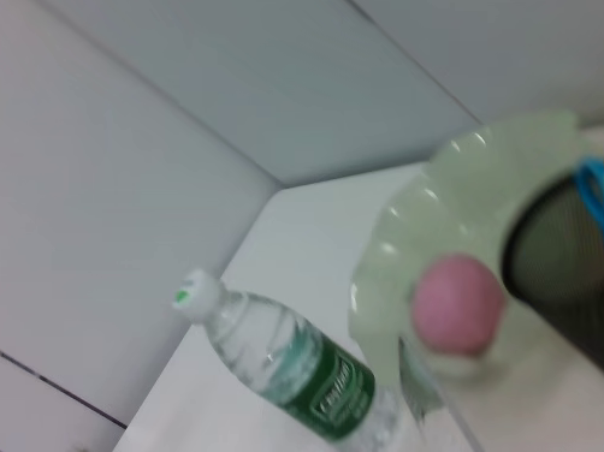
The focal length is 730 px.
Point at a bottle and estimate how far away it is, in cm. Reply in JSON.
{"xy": [272, 349], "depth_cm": 48.1}
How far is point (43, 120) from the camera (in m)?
0.871
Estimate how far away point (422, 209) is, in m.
0.582
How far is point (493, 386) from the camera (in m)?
0.467
